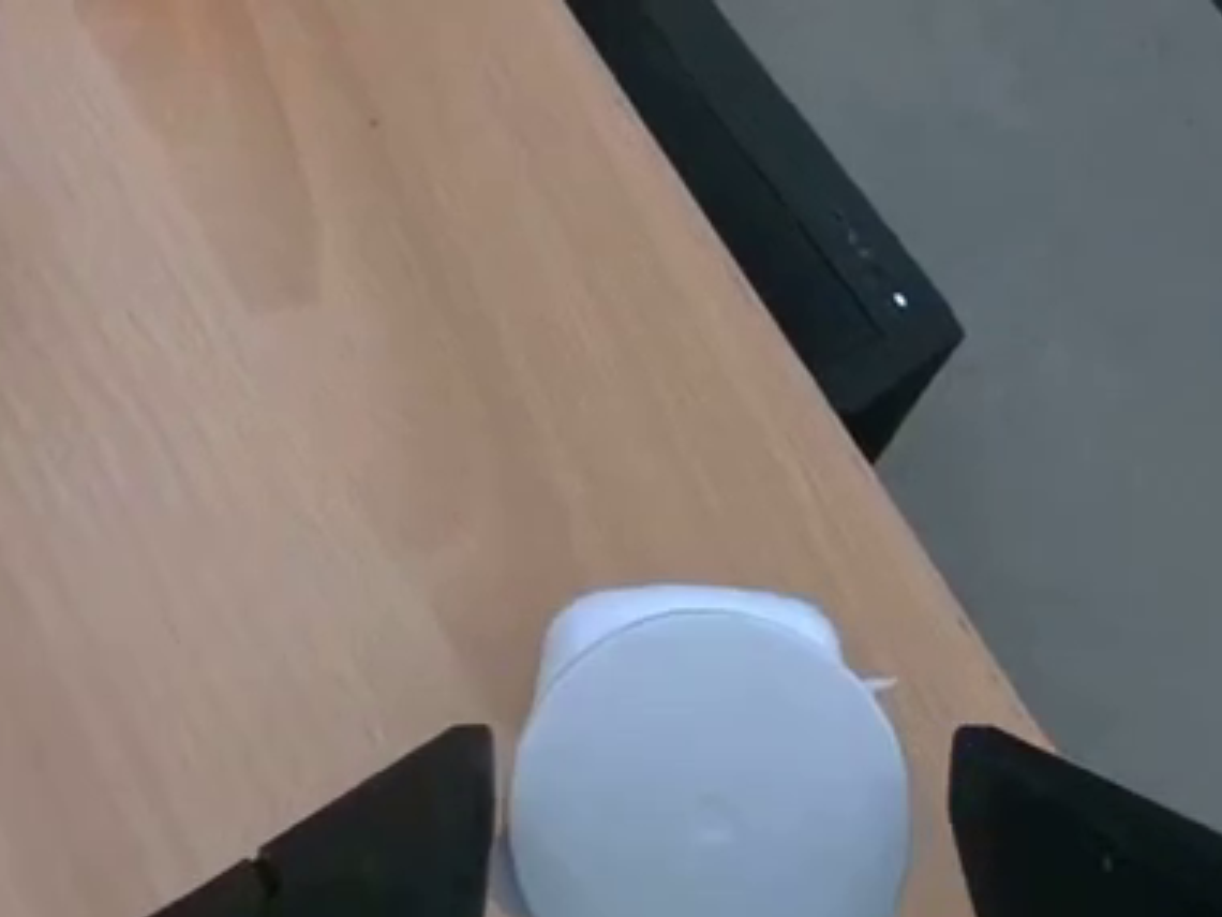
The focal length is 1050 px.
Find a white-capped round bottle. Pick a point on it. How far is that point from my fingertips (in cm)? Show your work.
Where the fingertips would meet: pixel (738, 767), depth ≈ 10.9 cm
White-capped round bottle: pixel (709, 802), depth ≈ 9.6 cm
Forward = object depth - fingertip depth = 9.6 - 10.9 = -1.3 cm
Right of the fingertips ≈ -0.4 cm
Down from the fingertips ≈ 0.1 cm
Total distance = √(forward² + right² + down²) = √((-1.3)² + (-0.4)² + 0.1²) = 1.4 cm
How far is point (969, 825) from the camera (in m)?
0.103
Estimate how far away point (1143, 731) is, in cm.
103.0
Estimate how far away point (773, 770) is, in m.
0.097
